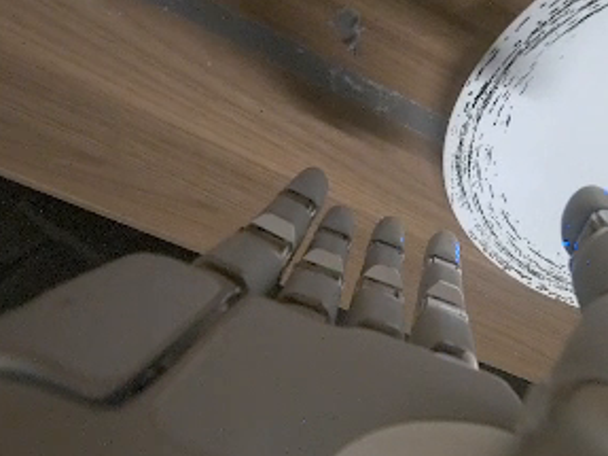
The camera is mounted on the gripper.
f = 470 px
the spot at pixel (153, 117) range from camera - 0.299 metres
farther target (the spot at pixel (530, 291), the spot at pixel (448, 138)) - the spot at pixel (530, 291)
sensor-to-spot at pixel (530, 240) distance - 0.261 metres
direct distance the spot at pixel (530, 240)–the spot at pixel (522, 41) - 0.130 metres
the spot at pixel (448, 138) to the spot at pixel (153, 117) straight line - 0.174 metres
